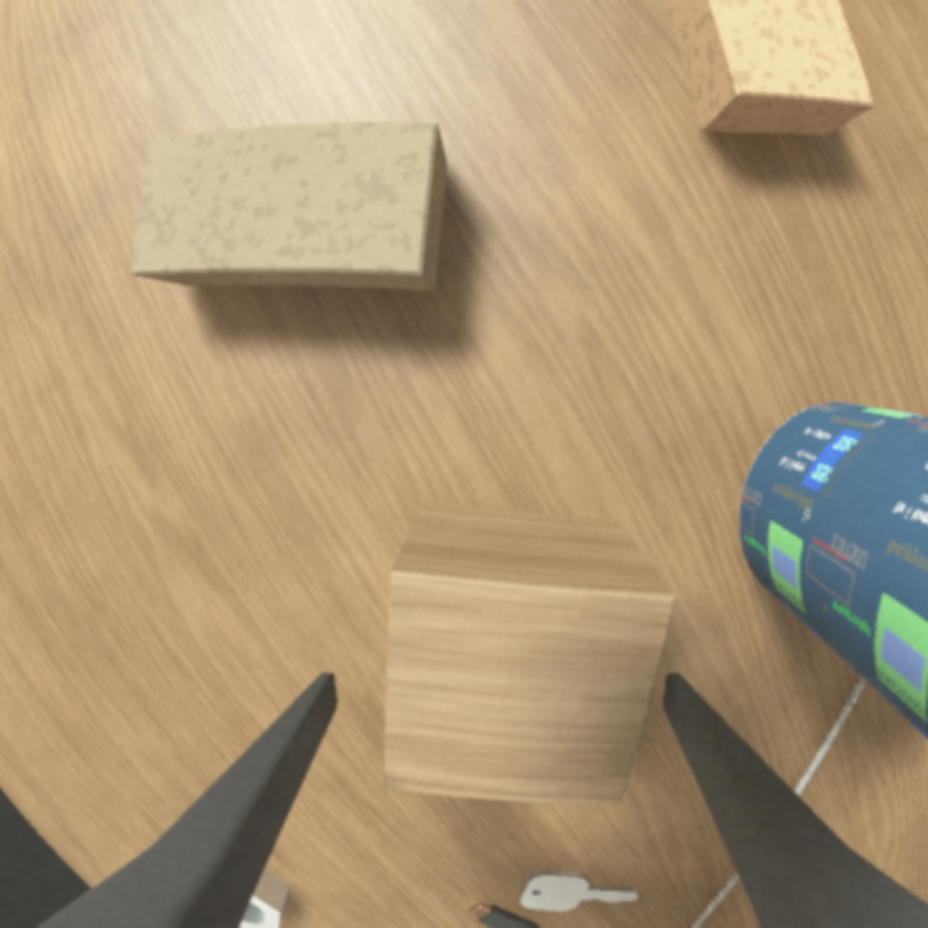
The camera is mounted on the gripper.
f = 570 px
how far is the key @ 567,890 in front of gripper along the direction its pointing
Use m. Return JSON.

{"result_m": 0.047}

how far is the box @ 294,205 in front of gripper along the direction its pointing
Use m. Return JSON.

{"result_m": 0.012}

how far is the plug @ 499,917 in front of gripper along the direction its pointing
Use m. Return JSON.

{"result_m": 0.045}

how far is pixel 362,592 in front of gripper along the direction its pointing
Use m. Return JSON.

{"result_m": 0.046}

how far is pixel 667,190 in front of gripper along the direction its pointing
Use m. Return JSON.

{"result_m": 0.044}

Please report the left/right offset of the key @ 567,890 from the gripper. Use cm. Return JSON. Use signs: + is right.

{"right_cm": 2.8}

